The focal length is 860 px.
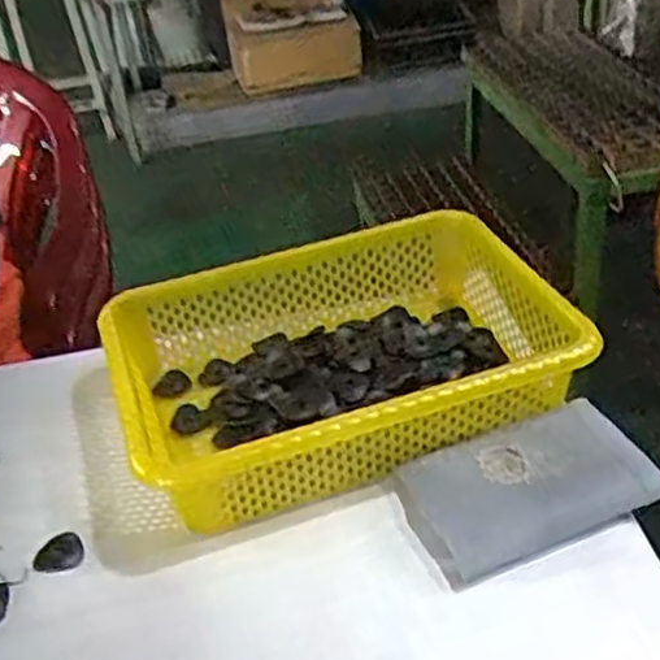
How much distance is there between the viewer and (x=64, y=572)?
61.5 centimetres

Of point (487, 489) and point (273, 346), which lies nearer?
point (487, 489)

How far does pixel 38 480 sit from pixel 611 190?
96.5 cm

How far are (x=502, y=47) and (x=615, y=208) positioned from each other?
0.85m

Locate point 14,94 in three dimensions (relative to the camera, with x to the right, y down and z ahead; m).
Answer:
(-0.406, -0.304, 1.122)

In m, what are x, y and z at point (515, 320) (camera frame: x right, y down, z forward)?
(0.163, -0.008, 0.757)

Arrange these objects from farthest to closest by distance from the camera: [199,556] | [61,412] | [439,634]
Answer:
1. [61,412]
2. [199,556]
3. [439,634]

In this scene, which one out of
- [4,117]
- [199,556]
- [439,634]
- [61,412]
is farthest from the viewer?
[4,117]

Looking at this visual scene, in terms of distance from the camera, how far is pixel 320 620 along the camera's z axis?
56.1cm

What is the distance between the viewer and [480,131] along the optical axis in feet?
5.55

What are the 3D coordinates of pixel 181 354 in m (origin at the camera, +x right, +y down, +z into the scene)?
(-0.136, 0.022, 0.787)

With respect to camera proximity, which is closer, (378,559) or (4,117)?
(378,559)

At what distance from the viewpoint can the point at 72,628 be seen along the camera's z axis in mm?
572

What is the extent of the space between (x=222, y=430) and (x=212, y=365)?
0.08m

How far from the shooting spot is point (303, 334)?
2.690 ft

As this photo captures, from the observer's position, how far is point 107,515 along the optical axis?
653mm

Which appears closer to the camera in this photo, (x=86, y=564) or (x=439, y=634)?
(x=439, y=634)

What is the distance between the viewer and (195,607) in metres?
0.58

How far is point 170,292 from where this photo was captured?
0.76 meters

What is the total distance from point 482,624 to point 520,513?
0.258 ft

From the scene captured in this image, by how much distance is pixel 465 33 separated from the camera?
6.830ft

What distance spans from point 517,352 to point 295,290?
0.21m

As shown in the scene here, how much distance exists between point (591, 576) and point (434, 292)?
13.66 inches
